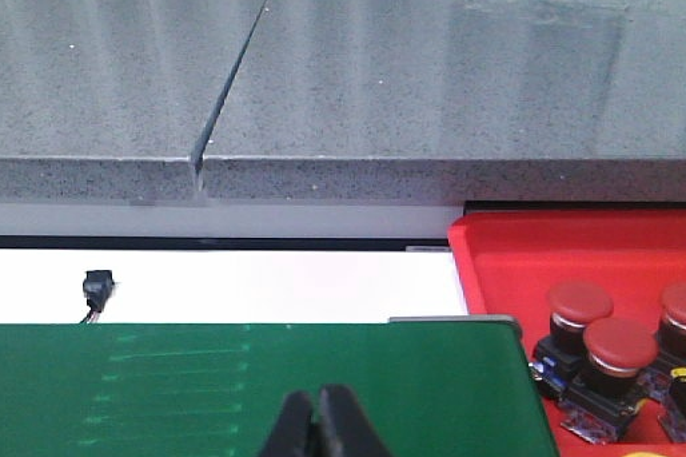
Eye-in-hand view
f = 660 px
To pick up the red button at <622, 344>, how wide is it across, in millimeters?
36 millimeters.
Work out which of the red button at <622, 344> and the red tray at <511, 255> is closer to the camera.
The red button.
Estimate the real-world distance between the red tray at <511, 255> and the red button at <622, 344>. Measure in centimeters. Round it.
20 centimeters.
